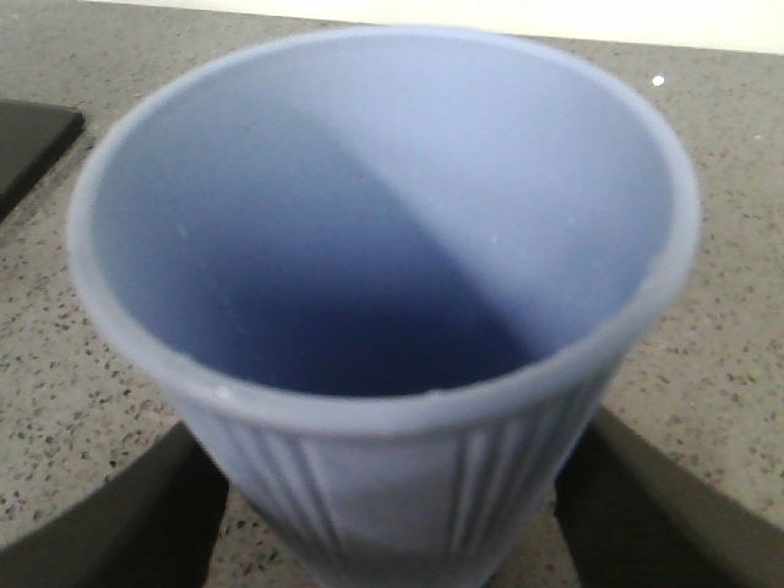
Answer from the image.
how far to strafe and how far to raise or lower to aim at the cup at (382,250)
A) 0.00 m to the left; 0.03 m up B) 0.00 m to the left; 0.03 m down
A

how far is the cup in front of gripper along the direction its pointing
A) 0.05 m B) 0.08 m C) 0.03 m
C

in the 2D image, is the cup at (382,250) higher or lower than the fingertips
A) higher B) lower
A

